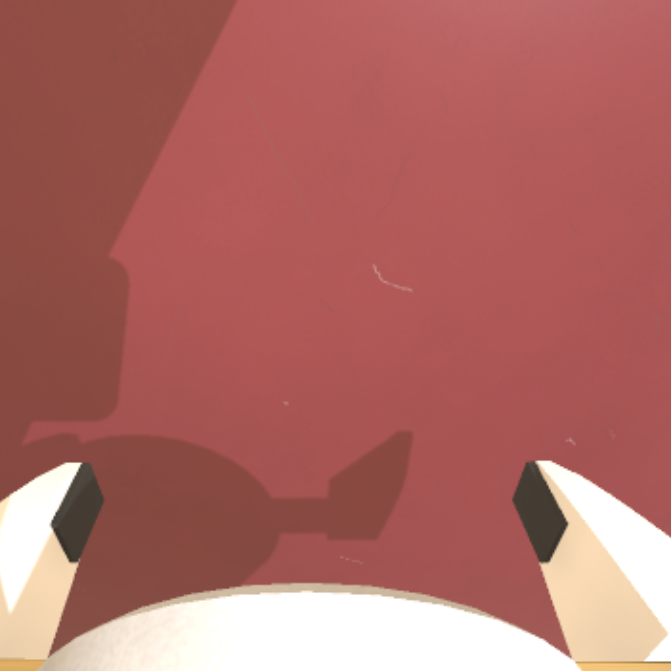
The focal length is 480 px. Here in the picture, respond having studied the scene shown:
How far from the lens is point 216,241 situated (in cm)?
12.4

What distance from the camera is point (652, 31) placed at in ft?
0.368

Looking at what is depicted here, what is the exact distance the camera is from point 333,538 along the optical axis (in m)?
0.187

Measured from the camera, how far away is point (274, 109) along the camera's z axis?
0.112 m

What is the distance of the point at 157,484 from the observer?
0.165m

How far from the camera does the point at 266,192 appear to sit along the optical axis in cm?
12.0

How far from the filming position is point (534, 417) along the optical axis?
162 millimetres

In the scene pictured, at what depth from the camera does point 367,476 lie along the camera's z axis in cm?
17.1

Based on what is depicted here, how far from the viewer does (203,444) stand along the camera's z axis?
15.7 centimetres
